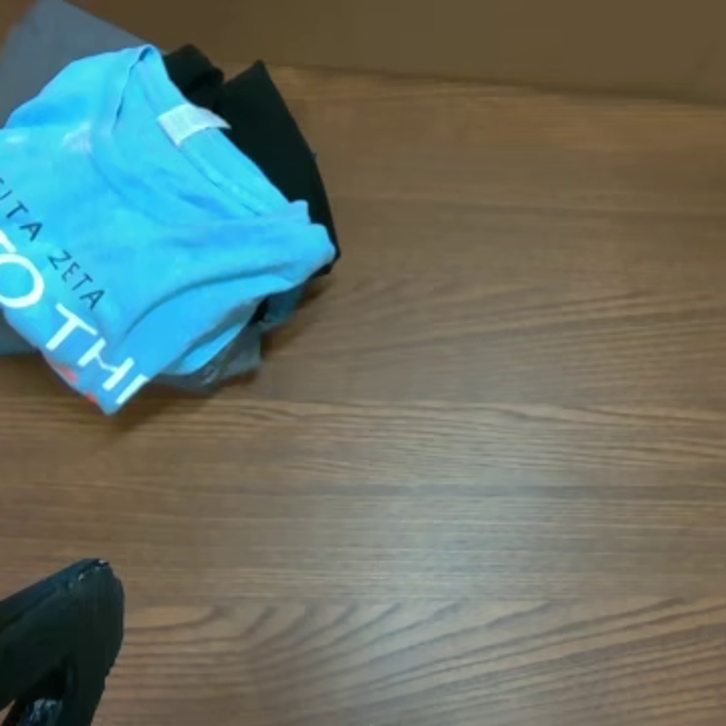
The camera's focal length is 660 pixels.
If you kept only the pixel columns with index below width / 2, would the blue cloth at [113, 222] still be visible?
yes
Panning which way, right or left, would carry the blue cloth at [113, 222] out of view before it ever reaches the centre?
right
